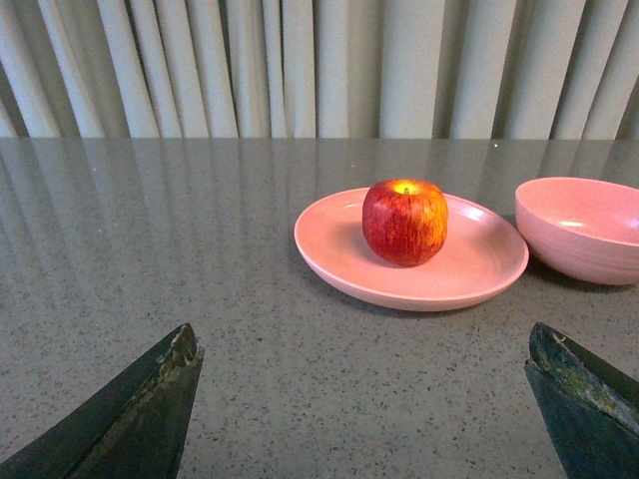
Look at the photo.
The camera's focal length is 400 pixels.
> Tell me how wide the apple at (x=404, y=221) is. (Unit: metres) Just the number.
0.065
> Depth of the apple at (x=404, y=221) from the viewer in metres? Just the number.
0.296
